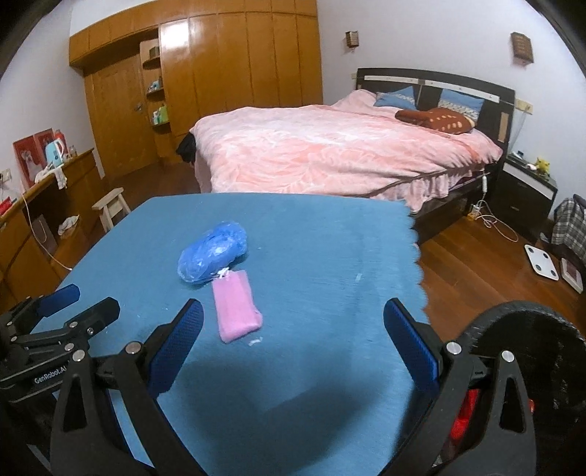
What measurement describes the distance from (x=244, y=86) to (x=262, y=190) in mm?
2796

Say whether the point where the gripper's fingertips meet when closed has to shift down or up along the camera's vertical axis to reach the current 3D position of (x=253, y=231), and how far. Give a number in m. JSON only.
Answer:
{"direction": "up", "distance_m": 0.050}

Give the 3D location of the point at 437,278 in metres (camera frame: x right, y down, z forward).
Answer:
(0.642, 0.167, 0.845)

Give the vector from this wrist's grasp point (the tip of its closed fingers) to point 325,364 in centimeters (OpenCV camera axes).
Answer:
(2.6, 7.1, 4.3)

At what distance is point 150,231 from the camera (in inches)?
14.23

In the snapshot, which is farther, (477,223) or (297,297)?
(477,223)

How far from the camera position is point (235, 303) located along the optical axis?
0.685ft

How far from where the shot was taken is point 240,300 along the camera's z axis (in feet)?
0.696

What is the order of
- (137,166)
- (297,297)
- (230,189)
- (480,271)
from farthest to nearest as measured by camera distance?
(137,166)
(480,271)
(230,189)
(297,297)

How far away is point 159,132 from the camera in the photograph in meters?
2.408

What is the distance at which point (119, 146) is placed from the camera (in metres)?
2.372

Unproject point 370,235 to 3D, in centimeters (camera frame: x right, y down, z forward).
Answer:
(11.0, -0.8, 30.9)

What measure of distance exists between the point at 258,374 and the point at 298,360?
38mm

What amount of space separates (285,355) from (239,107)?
123.78 inches

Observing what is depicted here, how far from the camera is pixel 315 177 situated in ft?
1.926

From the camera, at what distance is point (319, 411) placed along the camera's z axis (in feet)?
0.455

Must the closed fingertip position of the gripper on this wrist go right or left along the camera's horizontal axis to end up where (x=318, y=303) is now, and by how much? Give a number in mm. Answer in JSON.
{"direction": "right", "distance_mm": 24}

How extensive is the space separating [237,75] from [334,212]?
9.812ft

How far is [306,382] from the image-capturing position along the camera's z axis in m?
0.160

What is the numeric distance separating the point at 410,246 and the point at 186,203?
1.418 feet

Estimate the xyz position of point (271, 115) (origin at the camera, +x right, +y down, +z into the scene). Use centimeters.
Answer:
(-15.1, -84.2, 134.8)

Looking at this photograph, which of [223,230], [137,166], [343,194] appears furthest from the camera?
[137,166]

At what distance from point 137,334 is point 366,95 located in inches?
102.07

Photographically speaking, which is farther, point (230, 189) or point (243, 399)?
point (230, 189)

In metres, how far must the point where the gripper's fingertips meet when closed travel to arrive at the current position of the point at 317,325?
0.092

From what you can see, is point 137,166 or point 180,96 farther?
point 137,166

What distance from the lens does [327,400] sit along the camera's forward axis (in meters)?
0.145
